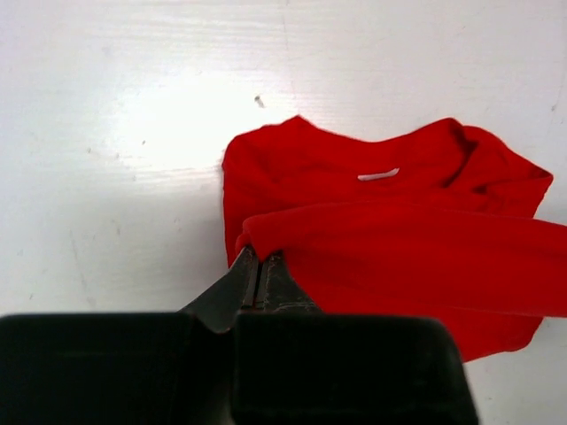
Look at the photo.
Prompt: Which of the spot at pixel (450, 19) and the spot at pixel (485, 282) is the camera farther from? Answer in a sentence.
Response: In this photo, of the spot at pixel (450, 19) and the spot at pixel (485, 282), the more distant one is the spot at pixel (450, 19).

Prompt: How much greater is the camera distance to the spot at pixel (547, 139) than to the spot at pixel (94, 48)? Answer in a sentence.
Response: The depth gap between the spot at pixel (94, 48) and the farther spot at pixel (547, 139) is 7.3 centimetres.

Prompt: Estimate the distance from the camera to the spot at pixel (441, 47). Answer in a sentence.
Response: Relative to the camera, the spot at pixel (441, 47) sits at a depth of 28.1 centimetres.

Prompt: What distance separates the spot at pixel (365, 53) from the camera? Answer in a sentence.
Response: Relative to the camera, the spot at pixel (365, 53) sits at a depth of 27.0 centimetres.

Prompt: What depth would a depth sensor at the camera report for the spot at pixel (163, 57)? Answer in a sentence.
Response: The spot at pixel (163, 57) has a depth from the camera of 24.5 centimetres.

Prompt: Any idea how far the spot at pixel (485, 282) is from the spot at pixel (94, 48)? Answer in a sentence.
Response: From the spot at pixel (485, 282) to the spot at pixel (94, 48) it is 27.8 centimetres.

